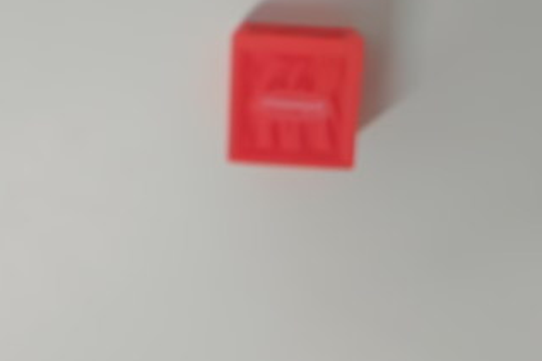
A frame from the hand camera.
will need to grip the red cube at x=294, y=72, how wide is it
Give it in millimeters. 52 mm
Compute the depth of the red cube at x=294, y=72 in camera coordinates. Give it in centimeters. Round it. It's roughly 35 cm from the lens.
